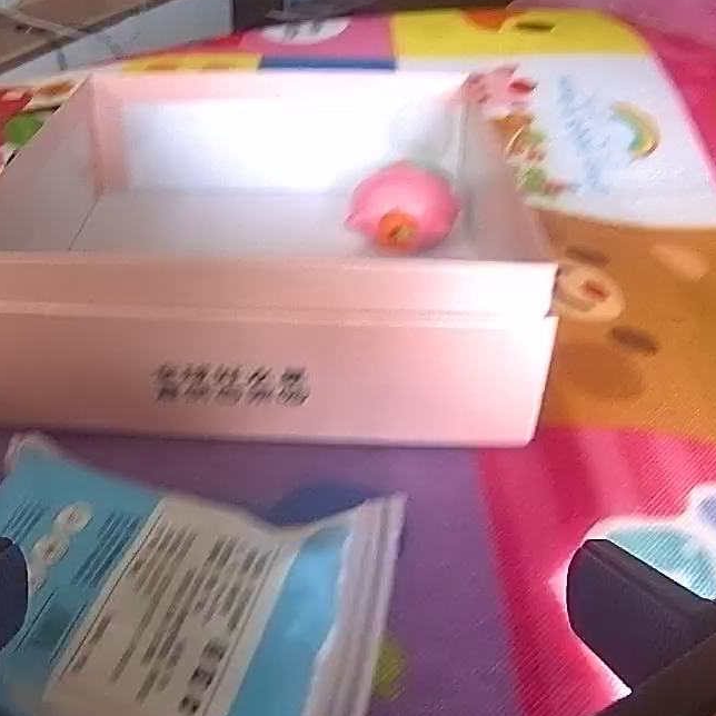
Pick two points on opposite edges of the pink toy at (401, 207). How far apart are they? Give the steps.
True size: about 4.9 cm
Opposite edges: (354, 189), (454, 228)
Size in pixels = sqrt((454 - 354)^2 + (228 - 189)^2) = 107 px
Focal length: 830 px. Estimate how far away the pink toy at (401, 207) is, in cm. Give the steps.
Depth = focal length * true size / size in pixels = 830 * 4.9 / 107 = 38.0 cm
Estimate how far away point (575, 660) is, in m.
0.202
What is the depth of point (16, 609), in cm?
11.4
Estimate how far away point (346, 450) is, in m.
0.273
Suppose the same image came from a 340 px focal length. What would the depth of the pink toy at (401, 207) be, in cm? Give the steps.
Depth = focal length * true size / size in pixels = 340 * 4.9 / 107 = 15.6 cm
